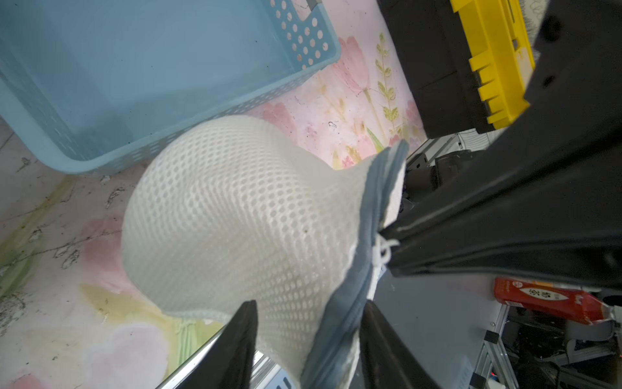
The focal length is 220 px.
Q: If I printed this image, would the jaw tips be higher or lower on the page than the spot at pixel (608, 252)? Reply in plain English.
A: In the image, the jaw tips appear lower than the spot at pixel (608, 252).
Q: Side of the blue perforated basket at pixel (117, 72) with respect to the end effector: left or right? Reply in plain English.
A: Going by the photo, left.
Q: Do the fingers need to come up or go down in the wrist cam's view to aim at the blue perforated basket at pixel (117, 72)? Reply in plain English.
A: Up.
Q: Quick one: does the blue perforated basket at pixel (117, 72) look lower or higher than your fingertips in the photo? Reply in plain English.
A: In the photo, the blue perforated basket at pixel (117, 72) appears higher than the fingertips.
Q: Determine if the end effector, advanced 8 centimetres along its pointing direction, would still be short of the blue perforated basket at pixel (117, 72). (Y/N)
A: Y
